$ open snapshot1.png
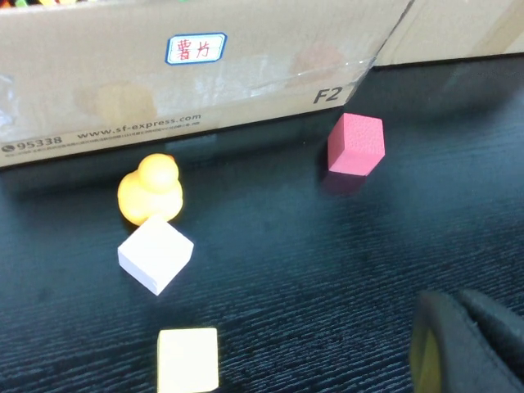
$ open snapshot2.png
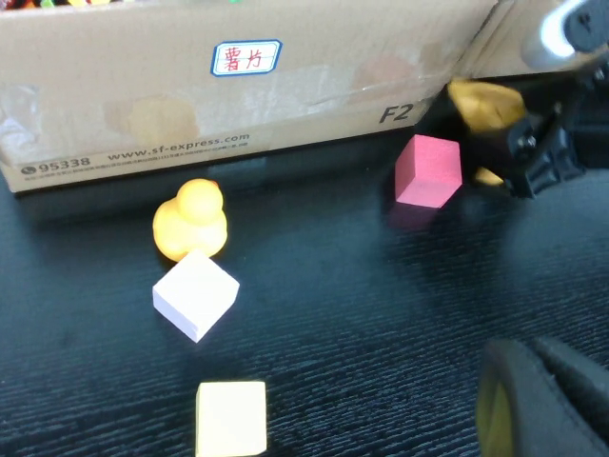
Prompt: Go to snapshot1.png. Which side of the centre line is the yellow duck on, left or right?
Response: left

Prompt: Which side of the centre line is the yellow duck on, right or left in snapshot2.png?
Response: left

